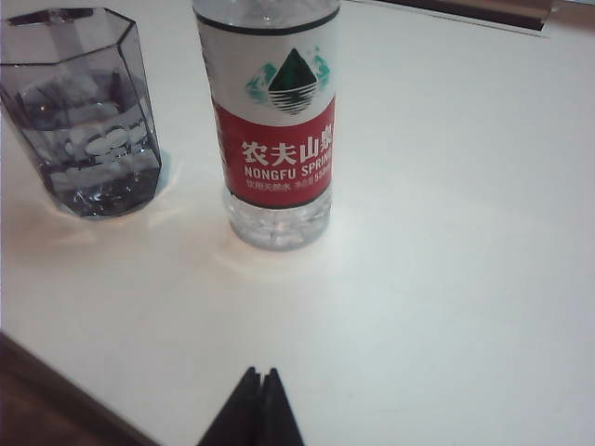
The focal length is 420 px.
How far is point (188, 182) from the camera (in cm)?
29.5
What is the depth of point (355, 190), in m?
0.29
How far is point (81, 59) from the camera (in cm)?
20.0
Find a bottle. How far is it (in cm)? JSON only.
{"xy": [270, 51], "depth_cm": 16.2}
